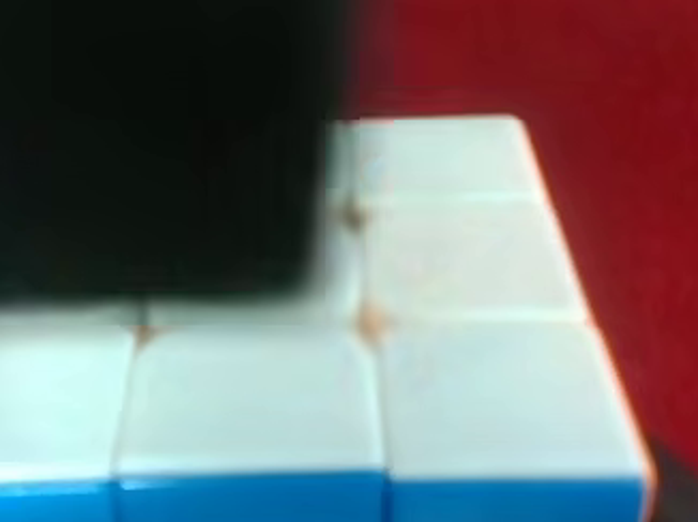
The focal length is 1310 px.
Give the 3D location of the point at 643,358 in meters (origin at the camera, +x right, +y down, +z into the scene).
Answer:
(0.083, 0.028, 0.373)

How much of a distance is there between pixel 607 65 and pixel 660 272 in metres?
0.065

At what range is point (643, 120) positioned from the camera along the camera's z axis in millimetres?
395

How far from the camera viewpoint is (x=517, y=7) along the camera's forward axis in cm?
39.4

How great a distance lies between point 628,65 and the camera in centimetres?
39.8

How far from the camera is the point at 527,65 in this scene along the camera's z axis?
1.281ft

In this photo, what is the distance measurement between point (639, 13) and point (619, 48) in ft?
0.045

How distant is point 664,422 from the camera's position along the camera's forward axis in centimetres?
36.9

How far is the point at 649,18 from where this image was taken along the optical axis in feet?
1.325

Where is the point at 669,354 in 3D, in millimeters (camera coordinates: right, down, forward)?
(91, 26, 376)

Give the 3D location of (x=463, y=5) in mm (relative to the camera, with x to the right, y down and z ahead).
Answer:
(34, -76, 391)

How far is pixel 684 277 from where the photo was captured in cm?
38.4

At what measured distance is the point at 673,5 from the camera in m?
0.407

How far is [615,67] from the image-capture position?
0.397 meters
